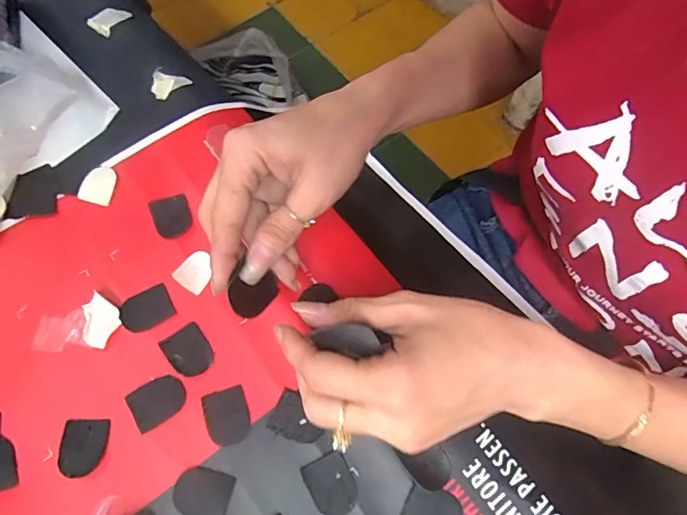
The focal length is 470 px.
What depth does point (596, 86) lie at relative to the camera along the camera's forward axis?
9.20 inches

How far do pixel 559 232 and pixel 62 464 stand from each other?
0.348 meters

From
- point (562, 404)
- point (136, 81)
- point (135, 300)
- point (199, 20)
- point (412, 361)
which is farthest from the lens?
point (199, 20)

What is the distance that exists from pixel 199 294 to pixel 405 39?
1.423m

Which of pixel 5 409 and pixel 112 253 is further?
pixel 112 253

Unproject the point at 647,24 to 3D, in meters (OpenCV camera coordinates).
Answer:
(0.134, -0.103, 0.209)

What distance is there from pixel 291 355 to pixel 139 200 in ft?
0.646

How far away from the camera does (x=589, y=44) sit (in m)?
0.235

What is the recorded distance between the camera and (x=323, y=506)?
285 mm

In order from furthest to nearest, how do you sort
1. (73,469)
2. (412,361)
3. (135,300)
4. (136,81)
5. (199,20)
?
(199,20), (136,81), (135,300), (73,469), (412,361)

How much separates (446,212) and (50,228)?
0.350 meters

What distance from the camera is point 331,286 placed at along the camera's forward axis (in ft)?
1.107

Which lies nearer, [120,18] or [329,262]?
[329,262]

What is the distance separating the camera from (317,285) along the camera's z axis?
33.5 cm

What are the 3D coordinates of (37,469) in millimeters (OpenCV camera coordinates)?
(-185, 128, 286)

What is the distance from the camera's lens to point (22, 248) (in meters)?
0.342

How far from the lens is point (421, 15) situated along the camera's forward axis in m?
1.505

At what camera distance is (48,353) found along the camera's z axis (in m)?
0.316

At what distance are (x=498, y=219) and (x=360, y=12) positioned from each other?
1.262m

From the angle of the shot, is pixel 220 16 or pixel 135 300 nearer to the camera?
pixel 135 300

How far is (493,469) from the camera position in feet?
0.970

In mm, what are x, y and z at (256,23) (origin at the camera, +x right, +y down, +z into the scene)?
(-253, -681, 1374)

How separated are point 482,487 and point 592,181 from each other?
193 mm
